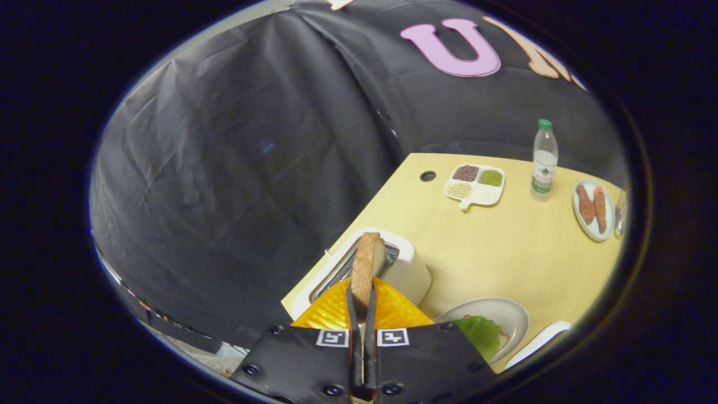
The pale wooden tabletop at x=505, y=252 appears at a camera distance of 0.281 m.
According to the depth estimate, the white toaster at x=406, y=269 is 0.209 m from the camera.
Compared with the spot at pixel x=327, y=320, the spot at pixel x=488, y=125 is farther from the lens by 0.395 m.
